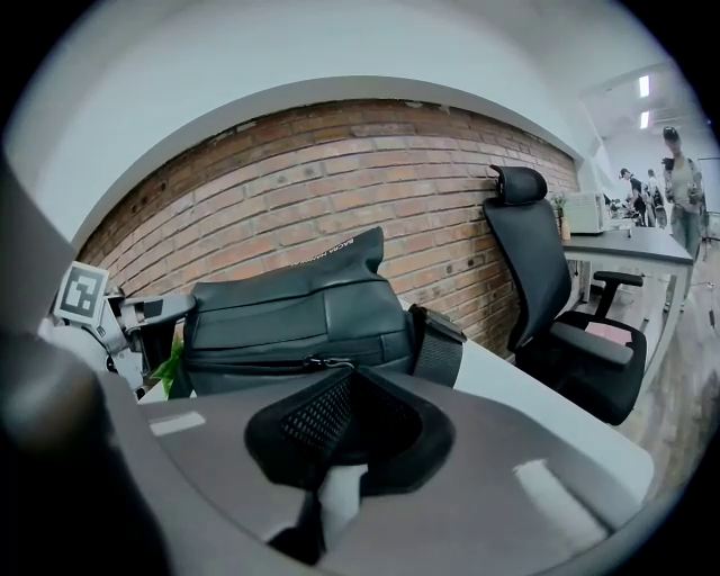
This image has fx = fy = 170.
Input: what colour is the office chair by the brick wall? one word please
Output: black
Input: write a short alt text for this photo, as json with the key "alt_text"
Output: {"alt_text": "fisheye view of a black bag on a white table, with a brick wall, an office chair and people in the background"}
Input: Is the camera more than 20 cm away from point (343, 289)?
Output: No.
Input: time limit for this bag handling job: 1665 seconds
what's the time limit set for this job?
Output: 1665 seconds
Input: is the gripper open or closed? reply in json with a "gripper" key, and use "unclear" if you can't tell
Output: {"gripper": "unclear"}
